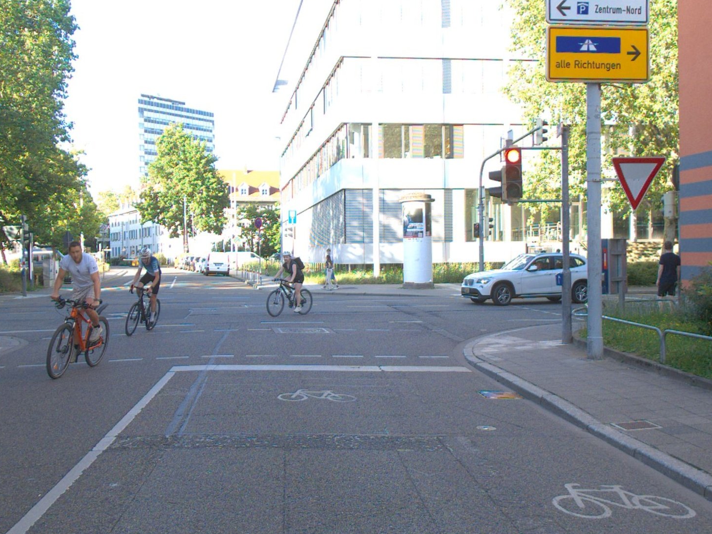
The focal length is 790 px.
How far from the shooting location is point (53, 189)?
4427cm

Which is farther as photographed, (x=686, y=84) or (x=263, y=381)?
(x=686, y=84)

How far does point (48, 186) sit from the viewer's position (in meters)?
44.0

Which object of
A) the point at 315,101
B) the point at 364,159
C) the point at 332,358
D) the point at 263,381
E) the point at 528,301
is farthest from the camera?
the point at 315,101

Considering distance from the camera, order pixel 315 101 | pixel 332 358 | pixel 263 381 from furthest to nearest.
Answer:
pixel 315 101 → pixel 332 358 → pixel 263 381

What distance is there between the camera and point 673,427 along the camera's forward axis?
7250 mm

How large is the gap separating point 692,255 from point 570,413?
1044cm

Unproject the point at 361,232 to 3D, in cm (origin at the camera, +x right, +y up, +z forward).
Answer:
(34, 199, 4729)

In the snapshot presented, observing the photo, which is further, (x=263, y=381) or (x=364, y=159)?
(x=364, y=159)

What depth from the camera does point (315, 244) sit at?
6228 centimetres

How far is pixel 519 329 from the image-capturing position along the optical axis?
55.9ft

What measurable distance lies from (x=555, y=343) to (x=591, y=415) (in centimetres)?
562

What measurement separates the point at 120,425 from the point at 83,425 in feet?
1.39

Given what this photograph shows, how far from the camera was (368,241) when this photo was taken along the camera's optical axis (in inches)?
1866

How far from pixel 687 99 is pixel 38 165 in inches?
1126

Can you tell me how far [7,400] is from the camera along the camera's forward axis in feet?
29.9

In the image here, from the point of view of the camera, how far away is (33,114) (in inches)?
1363

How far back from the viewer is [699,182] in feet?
55.9

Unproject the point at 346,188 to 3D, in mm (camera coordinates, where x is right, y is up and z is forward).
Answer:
(-541, 4477, 46979)

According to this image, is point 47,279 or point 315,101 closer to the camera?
point 47,279

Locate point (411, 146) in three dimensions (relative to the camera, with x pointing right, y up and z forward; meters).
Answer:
(3.33, 6.92, 47.80)

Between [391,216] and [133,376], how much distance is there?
124 feet

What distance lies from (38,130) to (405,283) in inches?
678
